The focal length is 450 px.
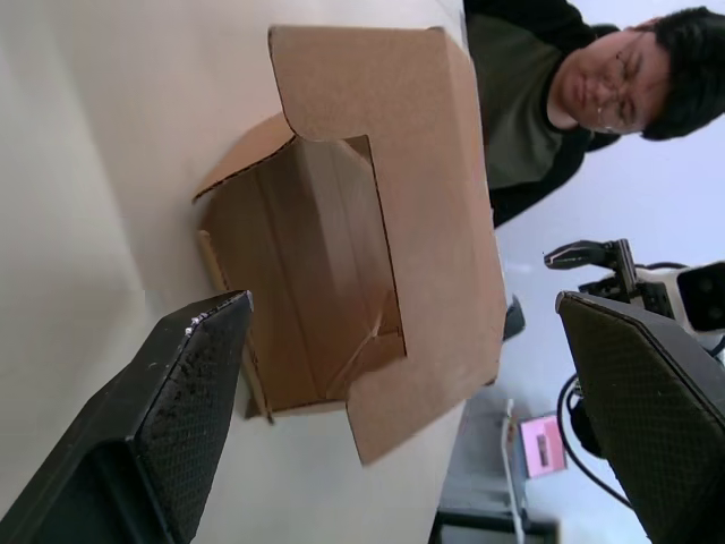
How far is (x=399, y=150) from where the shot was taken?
11.0 centimetres

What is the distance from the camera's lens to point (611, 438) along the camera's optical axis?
77 millimetres

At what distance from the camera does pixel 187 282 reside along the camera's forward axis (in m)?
0.12

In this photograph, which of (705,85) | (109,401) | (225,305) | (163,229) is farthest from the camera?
(705,85)

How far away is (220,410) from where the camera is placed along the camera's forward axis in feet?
0.26

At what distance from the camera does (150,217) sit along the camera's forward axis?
0.12m

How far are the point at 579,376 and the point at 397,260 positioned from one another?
5.0cm

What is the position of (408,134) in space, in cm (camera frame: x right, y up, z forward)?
(1.1, 3.4, 11.1)

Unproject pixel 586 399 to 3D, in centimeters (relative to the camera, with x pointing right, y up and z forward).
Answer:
(4.5, -2.6, 8.9)

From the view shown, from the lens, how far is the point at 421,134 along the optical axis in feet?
0.37

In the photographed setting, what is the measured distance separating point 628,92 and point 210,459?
37.45 inches

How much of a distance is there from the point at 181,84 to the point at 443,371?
11.5 centimetres

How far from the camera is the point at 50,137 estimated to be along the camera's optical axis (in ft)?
0.31

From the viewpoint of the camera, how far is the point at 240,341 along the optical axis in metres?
0.09

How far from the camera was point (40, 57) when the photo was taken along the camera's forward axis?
9.6cm

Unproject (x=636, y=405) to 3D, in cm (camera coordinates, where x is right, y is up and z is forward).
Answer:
(4.4, -2.2, 7.1)

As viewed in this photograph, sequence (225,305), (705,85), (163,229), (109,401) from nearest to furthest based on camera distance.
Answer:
(109,401) < (225,305) < (163,229) < (705,85)

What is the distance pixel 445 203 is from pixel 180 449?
8.7cm

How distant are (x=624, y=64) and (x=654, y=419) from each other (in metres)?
0.93

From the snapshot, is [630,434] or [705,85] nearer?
[630,434]

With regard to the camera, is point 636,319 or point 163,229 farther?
point 163,229
